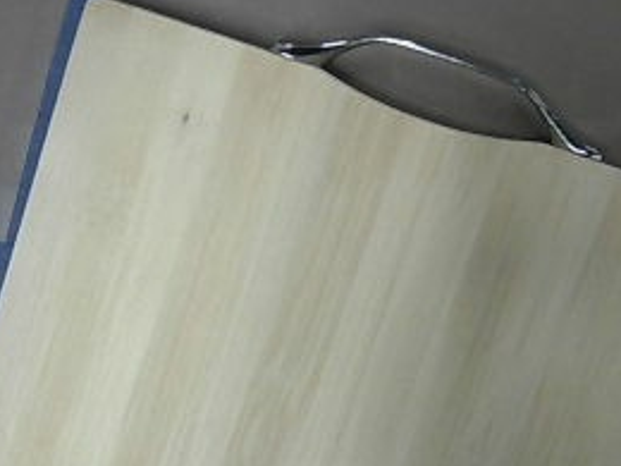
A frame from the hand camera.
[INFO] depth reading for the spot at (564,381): 38.1 centimetres
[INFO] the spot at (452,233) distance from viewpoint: 37.6 centimetres
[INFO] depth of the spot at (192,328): 38.6 centimetres
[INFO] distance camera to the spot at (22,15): 38.6 centimetres
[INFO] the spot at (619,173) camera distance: 37.1 centimetres
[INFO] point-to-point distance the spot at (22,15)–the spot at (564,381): 22.5 centimetres
